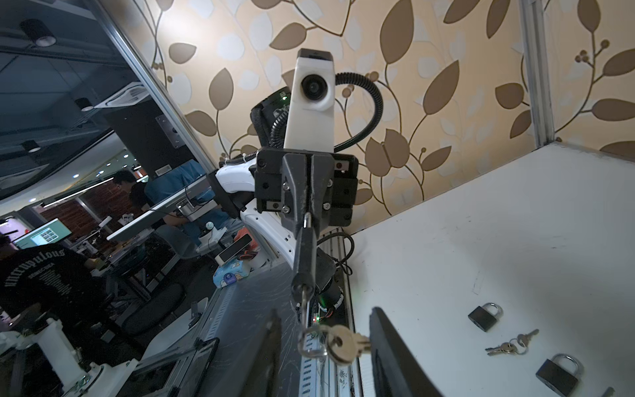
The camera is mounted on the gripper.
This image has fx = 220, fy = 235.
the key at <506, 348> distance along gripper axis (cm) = 14
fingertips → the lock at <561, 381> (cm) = 41
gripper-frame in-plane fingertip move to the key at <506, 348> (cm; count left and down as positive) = (-28, 27)
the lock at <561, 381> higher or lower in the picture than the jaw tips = lower
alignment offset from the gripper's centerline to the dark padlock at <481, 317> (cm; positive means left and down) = (-28, 27)
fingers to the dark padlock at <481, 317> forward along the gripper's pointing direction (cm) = 19
